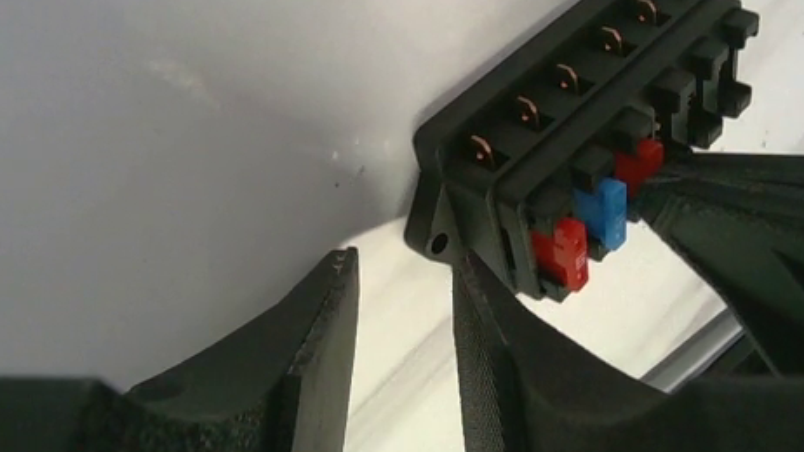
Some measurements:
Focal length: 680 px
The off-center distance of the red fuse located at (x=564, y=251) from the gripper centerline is 3.7 centimeters to the right.
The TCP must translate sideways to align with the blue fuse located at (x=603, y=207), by 4.5 centimeters to the right.
